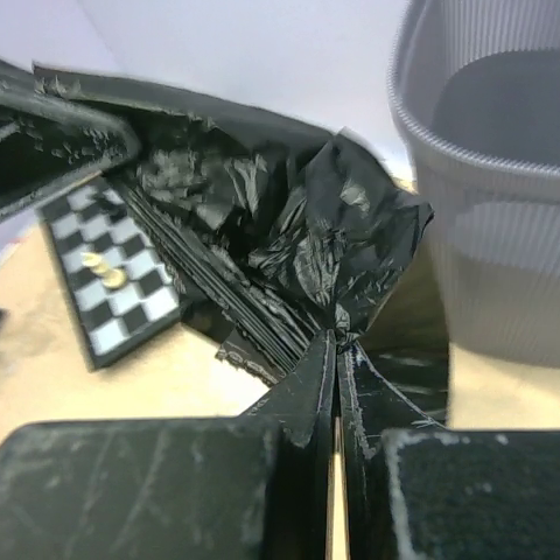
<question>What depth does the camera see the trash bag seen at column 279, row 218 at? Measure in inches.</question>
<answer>Approximately 6.2 in</answer>
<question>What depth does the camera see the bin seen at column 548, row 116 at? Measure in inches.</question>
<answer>Approximately 17.1 in</answer>
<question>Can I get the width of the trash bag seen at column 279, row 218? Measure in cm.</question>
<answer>Approximately 6.5 cm</answer>
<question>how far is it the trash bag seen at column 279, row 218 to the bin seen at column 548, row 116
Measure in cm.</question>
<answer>Approximately 38.1 cm</answer>
